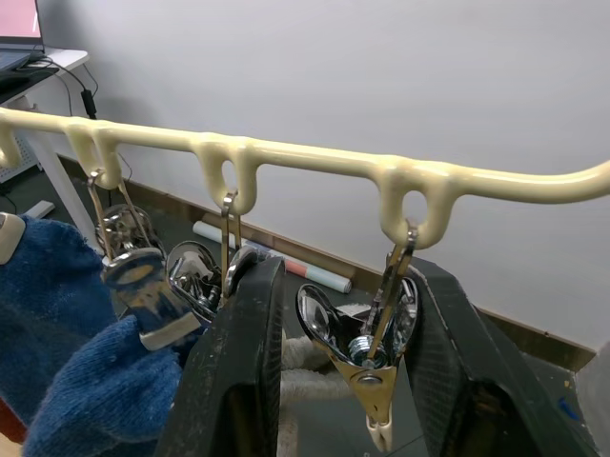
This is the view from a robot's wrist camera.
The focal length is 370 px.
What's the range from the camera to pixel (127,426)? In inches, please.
Approximately 4.0 inches.
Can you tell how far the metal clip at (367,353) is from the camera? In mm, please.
88 millimeters, roughly.
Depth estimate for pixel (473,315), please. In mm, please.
The camera is 70 millimeters from pixel (473,315).
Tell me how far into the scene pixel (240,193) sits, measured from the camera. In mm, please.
About 92 millimeters.
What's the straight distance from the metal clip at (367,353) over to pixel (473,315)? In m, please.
Straight line: 0.028 meters.
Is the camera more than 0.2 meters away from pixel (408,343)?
no
